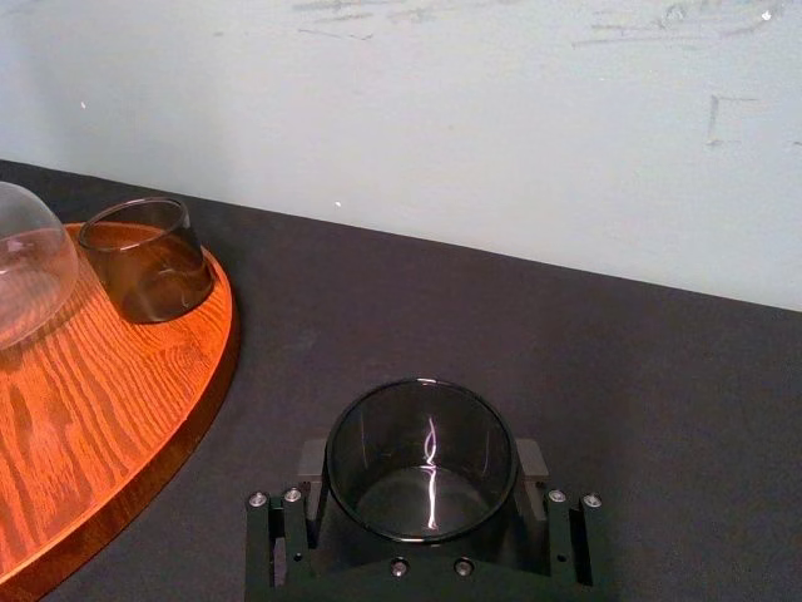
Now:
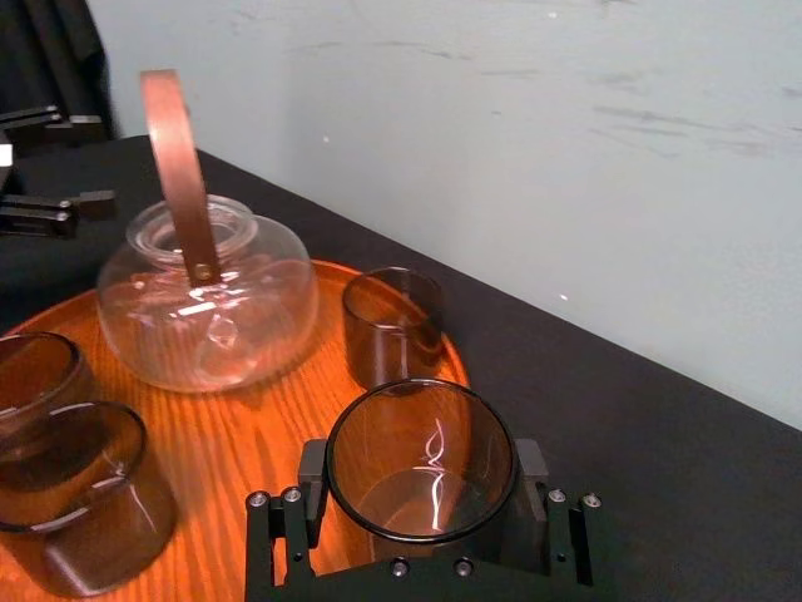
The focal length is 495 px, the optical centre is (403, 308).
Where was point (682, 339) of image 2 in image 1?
[435, 211]
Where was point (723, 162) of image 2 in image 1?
[406, 33]
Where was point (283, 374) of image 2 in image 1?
[47, 332]
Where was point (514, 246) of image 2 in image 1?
[281, 166]
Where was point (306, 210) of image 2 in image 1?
[86, 185]
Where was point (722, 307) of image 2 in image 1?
[453, 171]
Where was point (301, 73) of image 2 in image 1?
[28, 35]
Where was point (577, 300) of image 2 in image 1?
[347, 203]
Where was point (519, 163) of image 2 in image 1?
[255, 81]
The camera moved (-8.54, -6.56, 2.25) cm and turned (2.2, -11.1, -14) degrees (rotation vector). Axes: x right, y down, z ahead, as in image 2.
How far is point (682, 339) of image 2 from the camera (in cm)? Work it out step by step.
Same point in image 1: (435, 211)
Lens distortion: small
Without the rotation = (435, 211) rotated by (-2.2, 11.1, 14) degrees = (554, 250)
Parallax in x = 554 - 682 = -128 px
Pixels from centre = 554 - 403 = 151 px
Depth = (focal length · move right - pixels from centre · move ahead) / parallax = (495 · (-8.54) - 151 · 2.25) / (-128) = (-4227.3 - 339.75) / (-128) = -4567.05 / (-128) = 35.7 cm
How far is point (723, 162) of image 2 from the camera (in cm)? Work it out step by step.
Same point in image 1: (406, 33)
Lens distortion: small
Without the rotation = (406, 33) rotated by (-2.2, 11.1, 14) degrees = (567, 69)
Parallax in x = 567 - 723 = -156 px
Pixels from centre = 567 - 403 = 164 px
Depth = (focal length · move right - pixels from centre · move ahead) / parallax = (495 · (-8.54) - 164 · 2.25) / (-156) = (-4227.3 - 369) / (-156) = -4596.3 / (-156) = 29.5 cm
